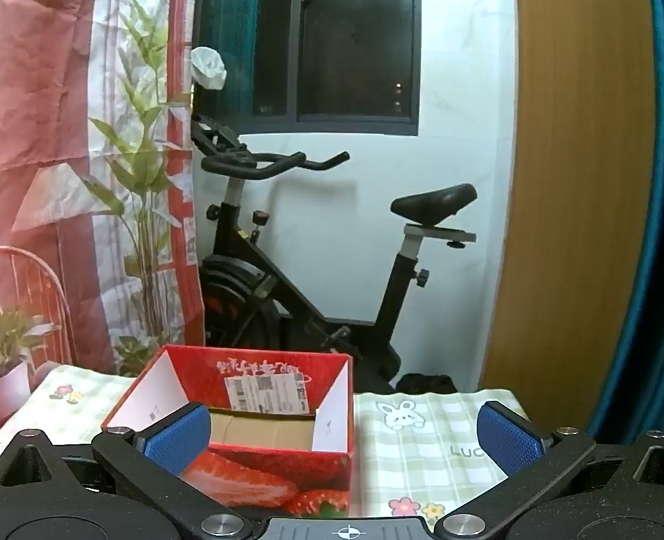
The point at (238, 75) lies at roughly 165 cm from the camera.
How much farther the point at (481, 185) is than the point at (87, 26) from the camera: 62 cm.
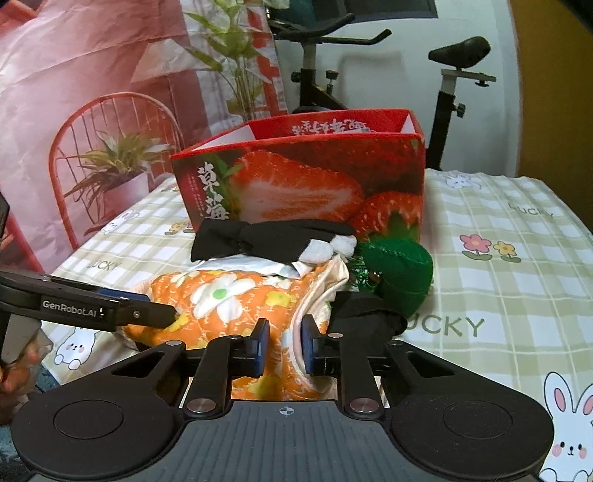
The point at (228, 153) lies at roughly 29 cm from the camera.
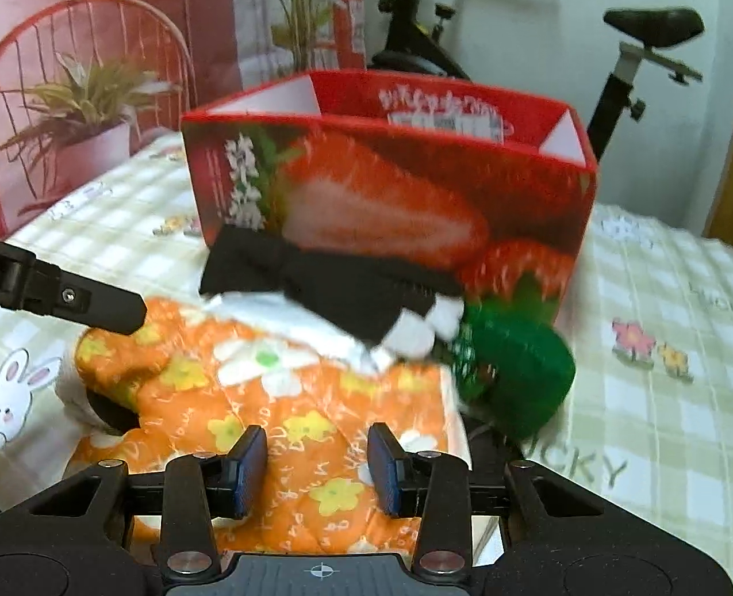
The point at (80, 121) lies at roughly 55 cm from the camera.
